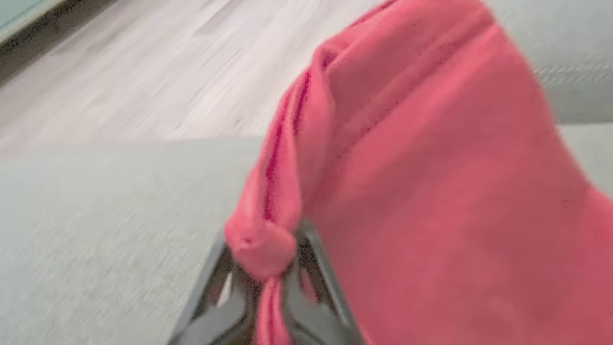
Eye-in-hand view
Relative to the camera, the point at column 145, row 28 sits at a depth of 2.004 meters.
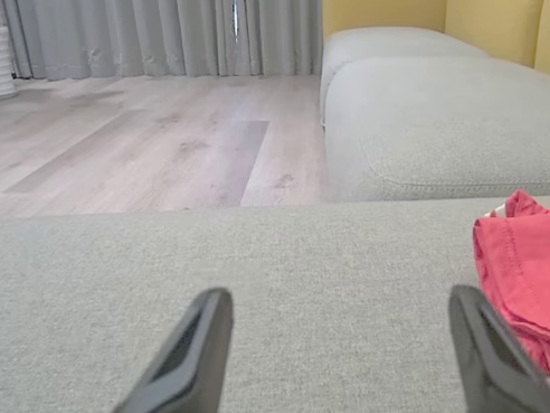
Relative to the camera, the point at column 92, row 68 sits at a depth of 3.794 meters.
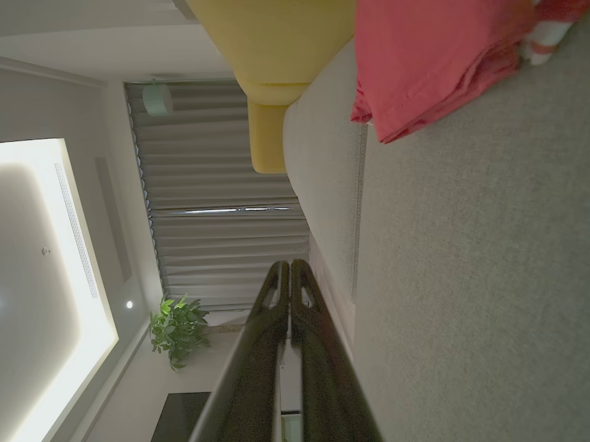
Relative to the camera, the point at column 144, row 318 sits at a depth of 3.980 meters.
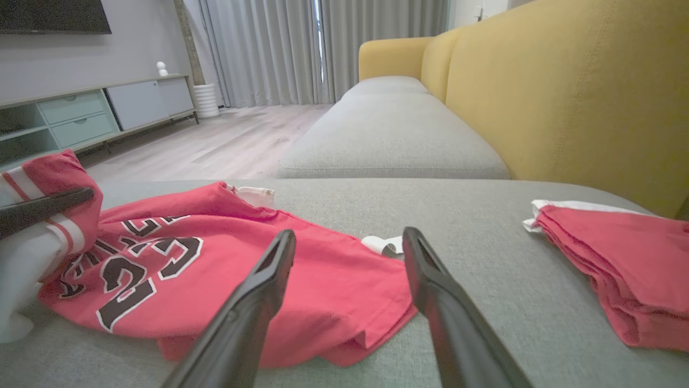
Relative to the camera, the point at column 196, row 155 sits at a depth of 1.852 meters.
